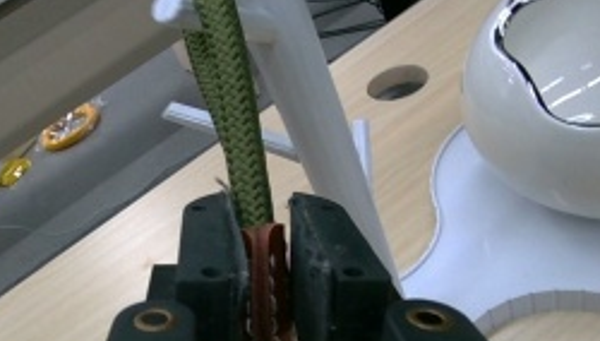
Between the surface at column 476, row 116 and the surface at column 409, row 13, what's closest to the camera?
The surface at column 476, row 116
Taking depth into account, what's the distance between the surface at column 409, row 13 and the surface at column 145, row 126?
156.0 centimetres
Please tell me the depth of the surface at column 145, row 126 as seen from the camera.
192.9 centimetres
Which of the surface at column 145, row 90 and the surface at column 442, row 186 is the camera farther from?
The surface at column 145, row 90
Could you tell me how far apart the surface at column 442, row 186 and the surface at column 308, row 138 really are?
17.6 centimetres
How far off is the surface at column 49, row 85 from the surface at column 476, row 116?
131.7 centimetres
what depth is the surface at column 308, row 138 at
17.1 centimetres
Quick one: depth of the surface at column 49, row 85?
132.3 centimetres
